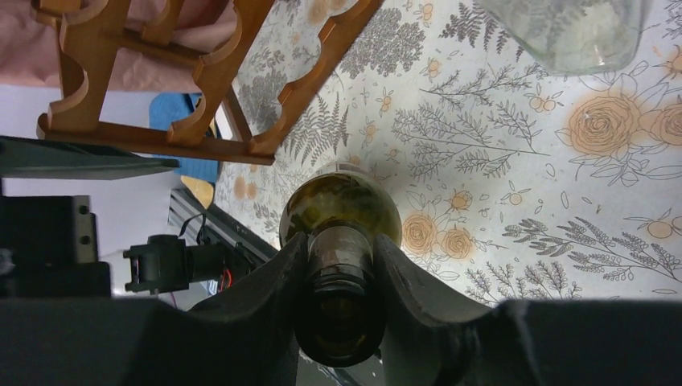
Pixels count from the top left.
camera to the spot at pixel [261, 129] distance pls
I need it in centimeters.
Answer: 55.1 cm
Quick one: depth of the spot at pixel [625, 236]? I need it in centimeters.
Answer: 23.1 cm
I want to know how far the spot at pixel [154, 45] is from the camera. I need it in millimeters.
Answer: 529 mm
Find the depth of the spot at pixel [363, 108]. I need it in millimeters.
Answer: 400 mm
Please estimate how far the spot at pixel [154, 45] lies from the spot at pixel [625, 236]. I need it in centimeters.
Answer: 62.2 cm
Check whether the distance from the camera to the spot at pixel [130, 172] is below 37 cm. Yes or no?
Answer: yes
